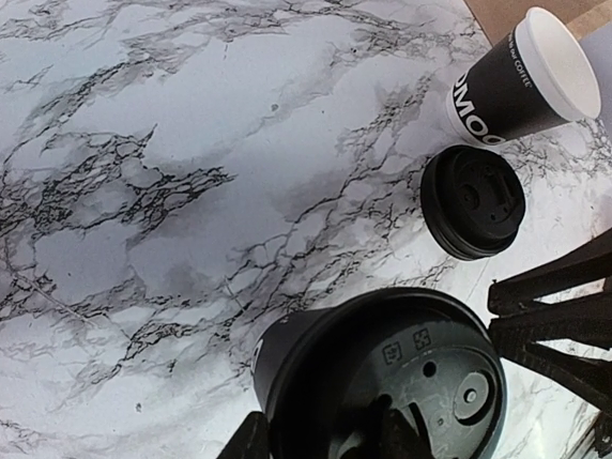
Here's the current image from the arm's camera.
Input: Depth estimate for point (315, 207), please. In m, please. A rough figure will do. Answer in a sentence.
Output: From the viewpoint of this photo, point (315, 207) is 0.23 m away.
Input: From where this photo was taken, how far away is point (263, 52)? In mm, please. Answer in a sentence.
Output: The range from the camera to point (263, 52) is 231 mm.
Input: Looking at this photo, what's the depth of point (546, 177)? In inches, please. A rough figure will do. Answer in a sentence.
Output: Point (546, 177) is at a depth of 13 in.
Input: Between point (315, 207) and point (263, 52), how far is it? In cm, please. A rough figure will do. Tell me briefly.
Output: Straight-line distance, point (263, 52) to point (315, 207): 12 cm.
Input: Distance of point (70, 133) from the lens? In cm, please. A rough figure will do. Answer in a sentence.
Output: The estimated depth of point (70, 133) from the camera is 18 cm.
